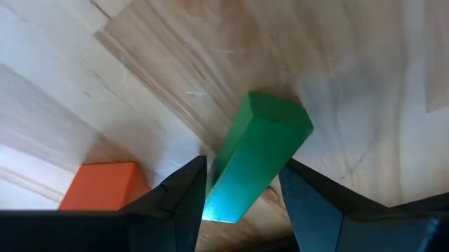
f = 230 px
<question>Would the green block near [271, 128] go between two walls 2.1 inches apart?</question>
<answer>Yes</answer>
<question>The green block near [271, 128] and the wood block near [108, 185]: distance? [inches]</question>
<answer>roughly 3.0 inches</answer>
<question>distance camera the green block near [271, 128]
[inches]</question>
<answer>The depth is 3.1 inches.</answer>
